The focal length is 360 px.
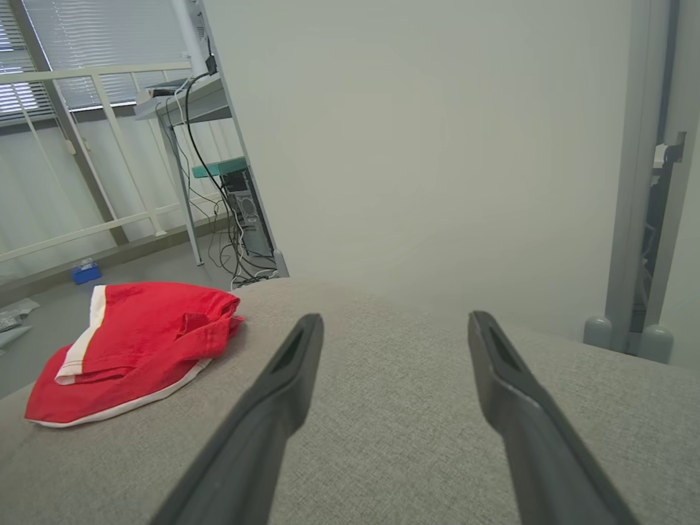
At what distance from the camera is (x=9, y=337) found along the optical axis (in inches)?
53.39

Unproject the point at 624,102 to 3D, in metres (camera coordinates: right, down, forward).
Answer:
(0.329, -0.193, 0.391)

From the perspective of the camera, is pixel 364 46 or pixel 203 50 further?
pixel 203 50

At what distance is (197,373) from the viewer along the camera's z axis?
1.150ft

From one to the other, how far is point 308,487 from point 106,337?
308mm

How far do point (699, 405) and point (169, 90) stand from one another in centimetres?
145.0

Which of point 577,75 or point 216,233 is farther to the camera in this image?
point 216,233

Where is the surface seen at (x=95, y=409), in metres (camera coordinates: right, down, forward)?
(-0.213, 0.124, 0.320)

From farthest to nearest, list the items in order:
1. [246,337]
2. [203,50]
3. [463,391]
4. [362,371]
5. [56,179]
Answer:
[56,179]
[203,50]
[246,337]
[362,371]
[463,391]

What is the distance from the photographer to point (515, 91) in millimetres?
477

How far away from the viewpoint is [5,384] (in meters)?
1.079

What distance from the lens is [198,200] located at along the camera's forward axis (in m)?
1.955

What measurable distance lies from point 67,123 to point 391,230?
6.052ft

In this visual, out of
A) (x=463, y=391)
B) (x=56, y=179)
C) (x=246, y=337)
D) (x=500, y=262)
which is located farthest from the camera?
(x=56, y=179)

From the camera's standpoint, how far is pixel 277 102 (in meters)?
0.880

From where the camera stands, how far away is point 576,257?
498 millimetres

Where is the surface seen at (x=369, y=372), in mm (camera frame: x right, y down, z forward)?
(16, 91, 298)

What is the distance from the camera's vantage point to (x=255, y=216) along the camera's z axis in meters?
1.425

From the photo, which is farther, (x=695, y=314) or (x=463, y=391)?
(x=695, y=314)

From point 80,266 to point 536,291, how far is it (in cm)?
213.2

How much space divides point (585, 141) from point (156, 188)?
2153mm

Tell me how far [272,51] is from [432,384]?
0.833 metres

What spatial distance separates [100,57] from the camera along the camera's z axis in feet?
5.766
